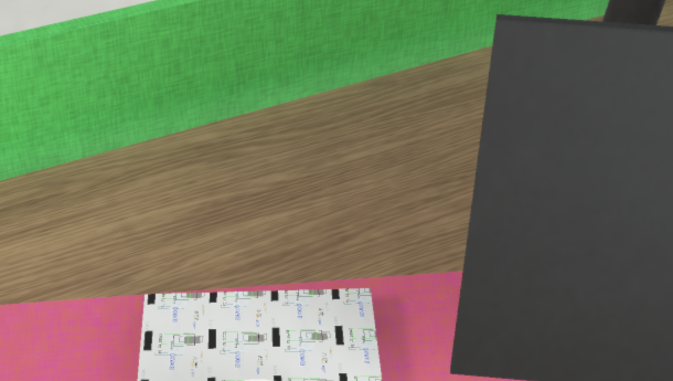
<question>Which is nearer to the camera, would you say: the spot at (327, 245) or the spot at (526, 279)?
Options: the spot at (526, 279) | the spot at (327, 245)</question>
<answer>the spot at (526, 279)</answer>
<question>Which is nearer to the camera, would you say: the spot at (158, 77) or the book near (258, 346)?
Options: the book near (258, 346) | the spot at (158, 77)</question>
<answer>the book near (258, 346)</answer>
<question>Which is nearer to the camera, would you say: the spot at (377, 338) or the spot at (634, 350)?
Options: the spot at (377, 338) | the spot at (634, 350)</question>
<answer>the spot at (634, 350)</answer>
<question>how far away is the spot at (377, 338) from the spot at (158, 77)
Options: 4.6 centimeters | 19.7 centimeters | 40.7 centimeters | 9.6 centimeters</question>
<answer>40.7 centimeters</answer>
<question>How much is the distance from the spot at (157, 295) to the book near (258, 346)?
Options: 11.0 centimeters | 25.5 centimeters | 16.7 centimeters</question>
<answer>11.0 centimeters</answer>
<question>Estimate how far from the lens the spot at (157, 295) is.
Options: 421.9 centimeters | 104.1 centimeters | 209.6 centimeters</question>
<answer>104.1 centimeters</answer>
<question>Give an estimate of the distance between the spot at (181, 310) and the spot at (634, 350).
Options: 80.8 centimeters | 39.3 centimeters</question>
<answer>39.3 centimeters</answer>
